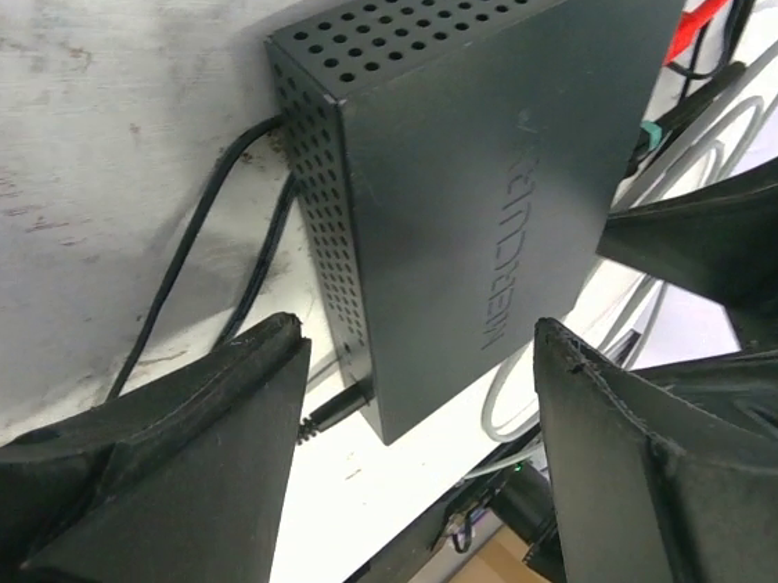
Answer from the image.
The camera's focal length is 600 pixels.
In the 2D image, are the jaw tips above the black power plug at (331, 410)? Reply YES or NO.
YES.

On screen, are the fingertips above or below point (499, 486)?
Above.

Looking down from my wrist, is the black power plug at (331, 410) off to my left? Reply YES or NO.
YES.

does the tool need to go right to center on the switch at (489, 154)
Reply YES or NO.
YES.

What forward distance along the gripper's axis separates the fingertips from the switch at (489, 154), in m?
Roughly 0.022 m.

